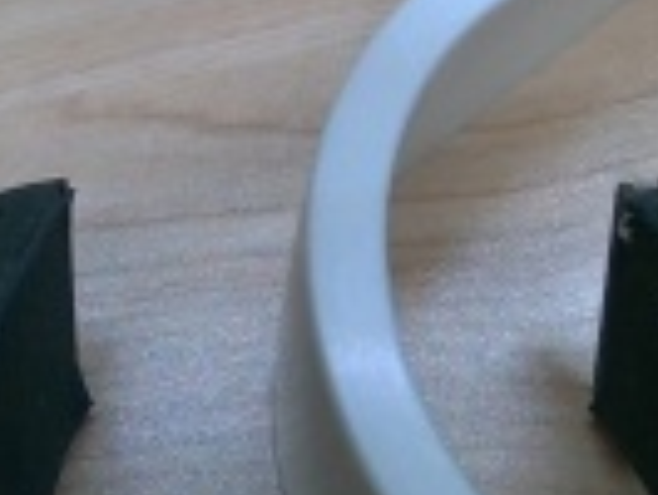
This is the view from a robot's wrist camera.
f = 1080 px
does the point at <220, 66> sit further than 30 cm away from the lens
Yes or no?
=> No.
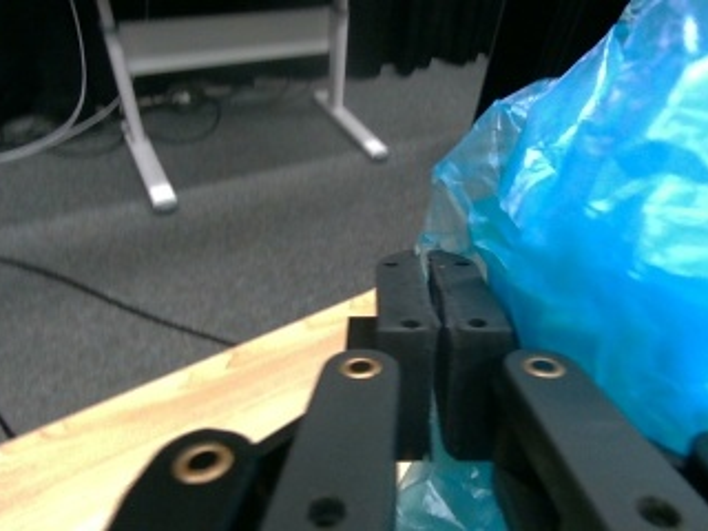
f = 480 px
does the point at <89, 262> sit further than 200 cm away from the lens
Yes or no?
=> No.
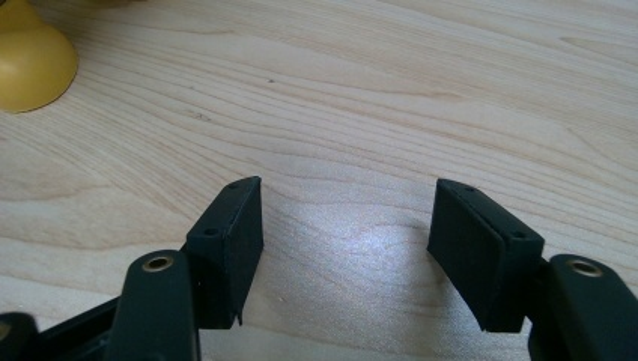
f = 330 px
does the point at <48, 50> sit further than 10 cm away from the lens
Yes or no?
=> Yes.
